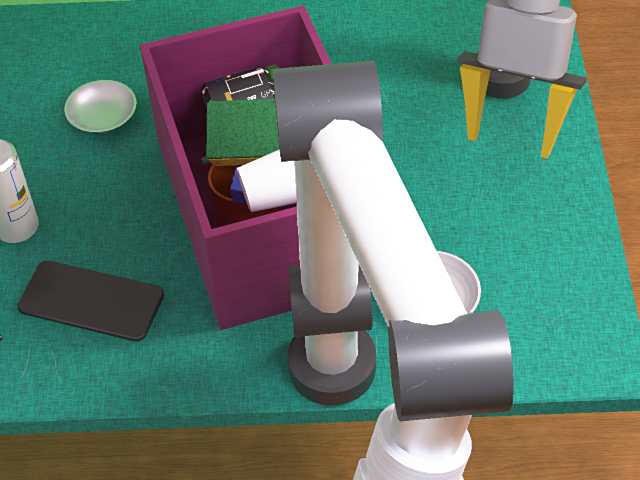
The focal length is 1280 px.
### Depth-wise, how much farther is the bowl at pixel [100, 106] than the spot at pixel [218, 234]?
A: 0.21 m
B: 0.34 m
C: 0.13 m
B: 0.34 m

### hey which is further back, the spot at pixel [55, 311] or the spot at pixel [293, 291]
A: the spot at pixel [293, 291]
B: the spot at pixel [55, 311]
B: the spot at pixel [55, 311]

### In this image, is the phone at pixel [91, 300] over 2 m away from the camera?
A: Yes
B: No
B: No

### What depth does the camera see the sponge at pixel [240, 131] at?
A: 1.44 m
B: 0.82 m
A: 1.44 m

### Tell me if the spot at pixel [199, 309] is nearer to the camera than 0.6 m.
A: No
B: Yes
A: No

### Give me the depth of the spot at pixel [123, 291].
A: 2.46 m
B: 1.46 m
B: 1.46 m

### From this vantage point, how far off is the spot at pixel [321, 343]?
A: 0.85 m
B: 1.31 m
B: 1.31 m

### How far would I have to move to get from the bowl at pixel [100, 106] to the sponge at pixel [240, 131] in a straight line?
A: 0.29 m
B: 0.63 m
A: 0.29 m

